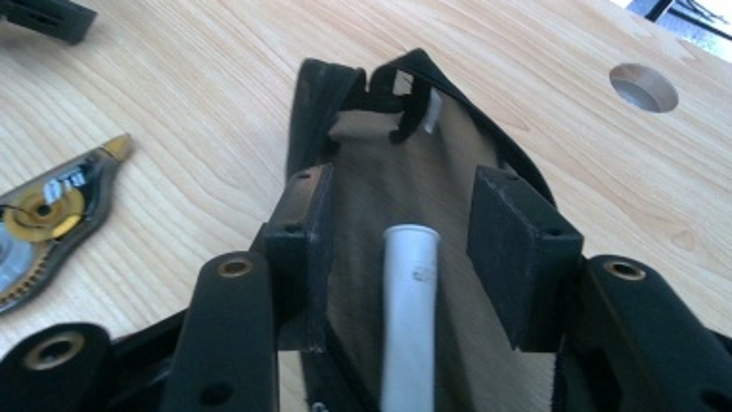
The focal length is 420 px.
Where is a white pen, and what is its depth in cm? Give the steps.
Location: (411, 319)
Edge pixels: (384, 317), (434, 318)
Apparent size = sqrt((434 - 384)^2 + (318 - 317)^2) = 50 px
Real size ≈ 2.1 cm
Distance from the camera = focal length * real size / apparent size = 420 * 2.1 / 50 = 17.6 cm
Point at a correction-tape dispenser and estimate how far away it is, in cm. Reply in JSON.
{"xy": [23, 227], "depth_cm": 18.2}
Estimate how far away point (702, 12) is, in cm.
147.1
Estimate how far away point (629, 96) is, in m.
0.302
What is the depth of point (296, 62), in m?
0.274
